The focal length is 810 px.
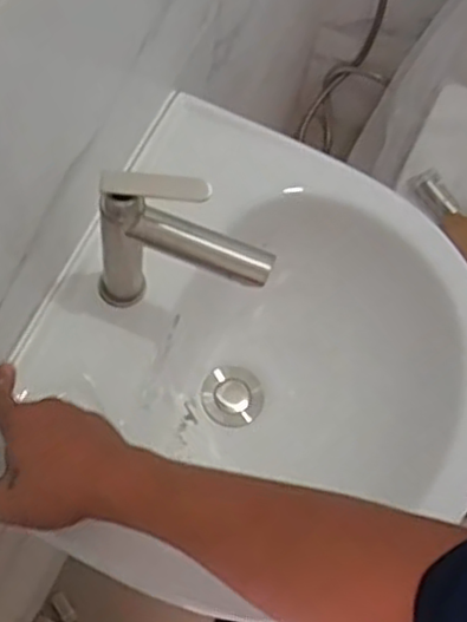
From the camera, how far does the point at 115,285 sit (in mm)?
644

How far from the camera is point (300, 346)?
0.719m

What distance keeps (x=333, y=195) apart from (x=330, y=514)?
0.333 m

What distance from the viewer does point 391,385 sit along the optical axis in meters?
0.702

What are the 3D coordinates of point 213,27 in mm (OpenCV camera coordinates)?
(-21, -289, 807)

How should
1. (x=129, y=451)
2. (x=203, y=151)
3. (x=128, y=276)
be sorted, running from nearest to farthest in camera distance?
(x=129, y=451) < (x=128, y=276) < (x=203, y=151)

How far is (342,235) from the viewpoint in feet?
2.317

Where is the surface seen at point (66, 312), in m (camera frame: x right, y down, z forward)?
(-0.137, 0.001, 0.651)

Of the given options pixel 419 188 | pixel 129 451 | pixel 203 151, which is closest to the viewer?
pixel 129 451

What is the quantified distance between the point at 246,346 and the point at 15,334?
0.211 metres

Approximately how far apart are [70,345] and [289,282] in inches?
7.82

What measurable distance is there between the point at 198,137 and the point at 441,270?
0.238 m

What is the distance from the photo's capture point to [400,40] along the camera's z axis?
1500 mm

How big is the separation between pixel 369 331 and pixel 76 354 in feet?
0.808

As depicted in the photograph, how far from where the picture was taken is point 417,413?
696mm

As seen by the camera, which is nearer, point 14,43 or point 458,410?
point 14,43

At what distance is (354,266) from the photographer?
703 mm

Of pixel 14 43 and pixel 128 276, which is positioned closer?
pixel 14 43

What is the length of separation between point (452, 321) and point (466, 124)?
630mm

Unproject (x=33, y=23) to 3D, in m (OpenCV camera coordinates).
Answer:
(-0.137, -0.199, 0.532)

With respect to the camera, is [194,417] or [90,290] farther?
[194,417]

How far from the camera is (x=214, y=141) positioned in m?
0.717

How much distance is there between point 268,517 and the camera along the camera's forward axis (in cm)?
47.4
